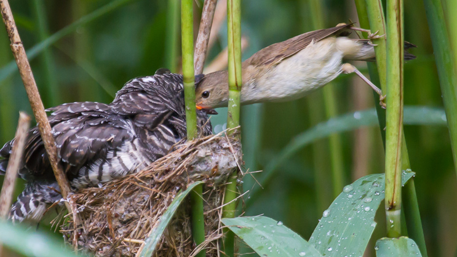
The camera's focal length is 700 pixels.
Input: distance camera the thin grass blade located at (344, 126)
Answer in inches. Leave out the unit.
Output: 17.9
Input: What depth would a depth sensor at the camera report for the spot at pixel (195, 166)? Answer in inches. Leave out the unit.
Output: 16.5
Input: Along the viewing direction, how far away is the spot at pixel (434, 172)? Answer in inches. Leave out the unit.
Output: 24.8
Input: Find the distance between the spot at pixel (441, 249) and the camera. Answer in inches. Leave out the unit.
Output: 25.8
